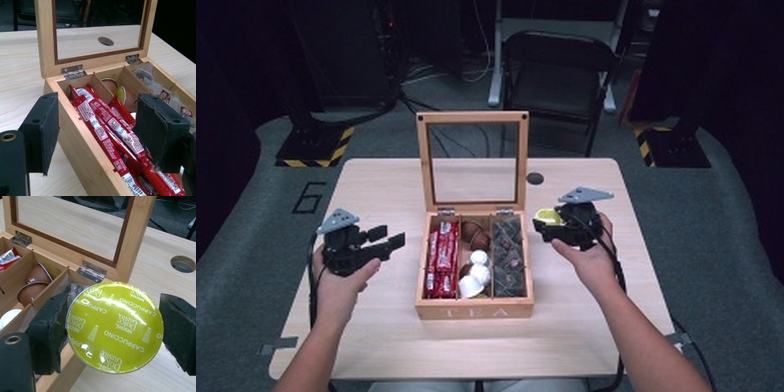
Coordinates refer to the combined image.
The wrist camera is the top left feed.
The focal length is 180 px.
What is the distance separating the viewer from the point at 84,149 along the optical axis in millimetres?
202

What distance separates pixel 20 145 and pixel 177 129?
0.063 meters

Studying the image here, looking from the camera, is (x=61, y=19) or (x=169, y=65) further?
(x=169, y=65)

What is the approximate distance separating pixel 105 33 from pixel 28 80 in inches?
6.58

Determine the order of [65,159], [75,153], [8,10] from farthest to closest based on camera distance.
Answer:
[8,10], [65,159], [75,153]

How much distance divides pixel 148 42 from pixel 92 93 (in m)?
0.177

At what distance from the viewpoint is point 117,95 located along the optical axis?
30.5cm

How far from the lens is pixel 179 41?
3.116ft

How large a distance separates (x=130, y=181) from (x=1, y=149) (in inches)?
6.34

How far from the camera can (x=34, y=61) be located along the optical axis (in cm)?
37.4

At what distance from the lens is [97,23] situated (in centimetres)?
28.1

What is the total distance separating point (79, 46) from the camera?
269mm

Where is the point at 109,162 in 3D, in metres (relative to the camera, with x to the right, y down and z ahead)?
(0.011, 0.068, 0.186)

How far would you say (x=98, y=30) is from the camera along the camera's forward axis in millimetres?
285

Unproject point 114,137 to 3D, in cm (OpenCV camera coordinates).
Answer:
(1.9, 4.7, 21.3)

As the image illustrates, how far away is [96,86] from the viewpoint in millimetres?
280

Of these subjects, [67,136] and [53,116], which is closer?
[53,116]
